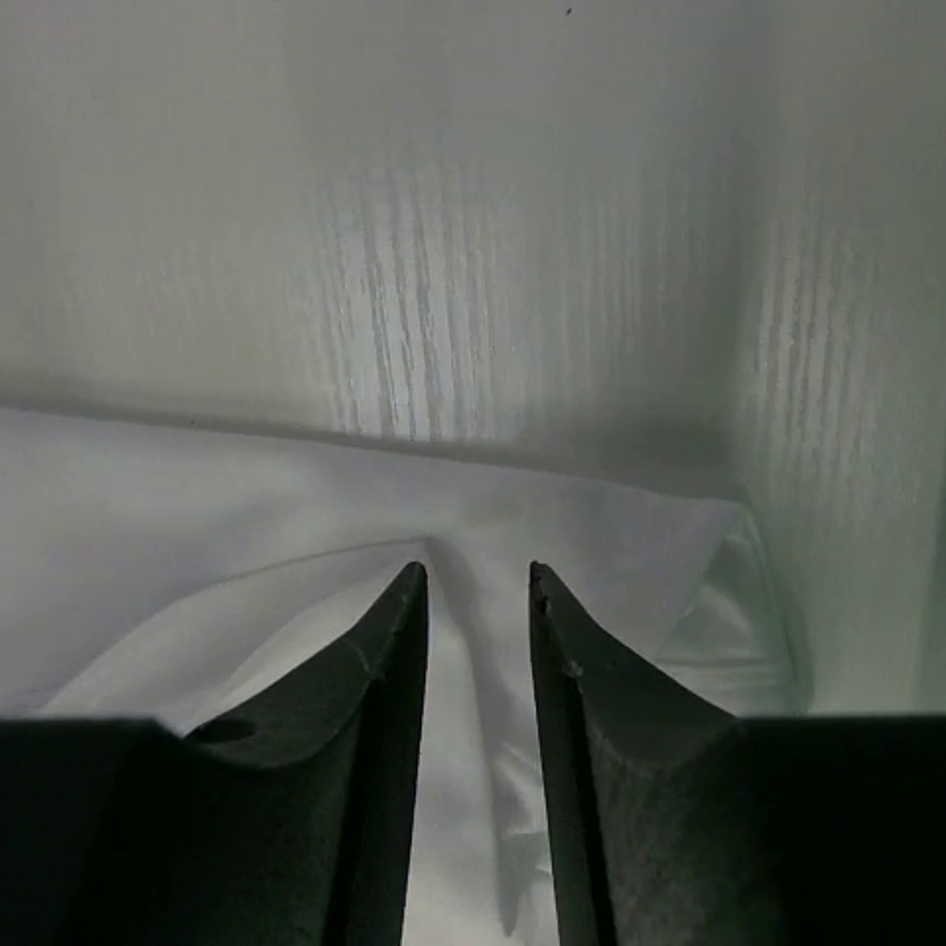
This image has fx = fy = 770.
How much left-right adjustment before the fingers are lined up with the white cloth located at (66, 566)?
11.3 cm left.

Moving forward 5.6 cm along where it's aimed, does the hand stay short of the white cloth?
No.

